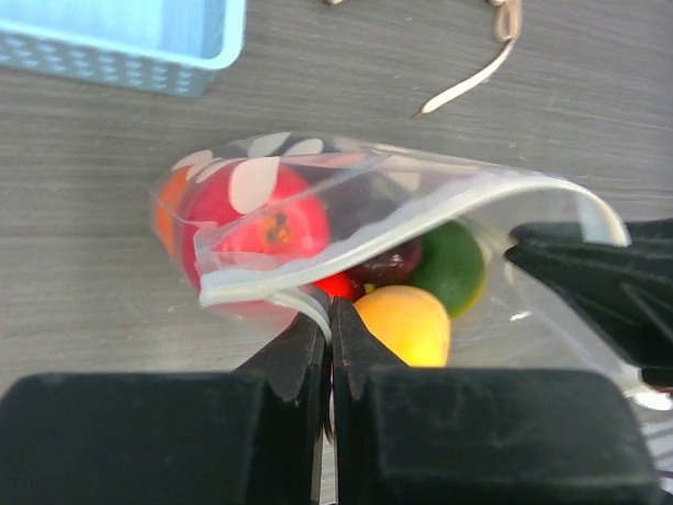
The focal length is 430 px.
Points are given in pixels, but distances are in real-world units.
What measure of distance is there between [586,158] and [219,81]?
1.361ft

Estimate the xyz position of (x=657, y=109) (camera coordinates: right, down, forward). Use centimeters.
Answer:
(41.3, -18.4, 54.8)

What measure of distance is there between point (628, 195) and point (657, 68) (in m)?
0.175

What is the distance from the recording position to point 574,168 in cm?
48.5

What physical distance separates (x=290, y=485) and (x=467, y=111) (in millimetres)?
425

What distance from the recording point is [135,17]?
0.303 meters

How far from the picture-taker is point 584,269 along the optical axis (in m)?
0.146

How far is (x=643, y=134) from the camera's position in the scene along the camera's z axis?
53.6 cm

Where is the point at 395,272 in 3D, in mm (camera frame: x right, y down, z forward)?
(35, 12, 254)

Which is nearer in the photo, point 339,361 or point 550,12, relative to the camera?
point 339,361

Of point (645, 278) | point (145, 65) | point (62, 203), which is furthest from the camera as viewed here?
point (62, 203)

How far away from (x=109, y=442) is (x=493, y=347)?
0.452 m

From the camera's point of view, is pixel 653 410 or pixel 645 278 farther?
pixel 653 410

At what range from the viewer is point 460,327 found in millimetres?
421

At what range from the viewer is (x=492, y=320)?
0.437 m

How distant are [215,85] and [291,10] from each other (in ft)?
0.310

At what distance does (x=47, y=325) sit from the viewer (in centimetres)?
28.3

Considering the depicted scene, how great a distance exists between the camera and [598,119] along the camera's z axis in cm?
50.2

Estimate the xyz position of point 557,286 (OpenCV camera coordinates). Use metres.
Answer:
(0.085, 0.013, 0.163)

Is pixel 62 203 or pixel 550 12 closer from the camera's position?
pixel 62 203

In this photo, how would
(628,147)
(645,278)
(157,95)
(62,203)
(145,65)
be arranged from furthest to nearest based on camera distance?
(628,147), (157,95), (62,203), (145,65), (645,278)

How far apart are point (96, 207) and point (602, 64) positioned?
0.561 meters

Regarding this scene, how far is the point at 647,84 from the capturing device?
54.0cm
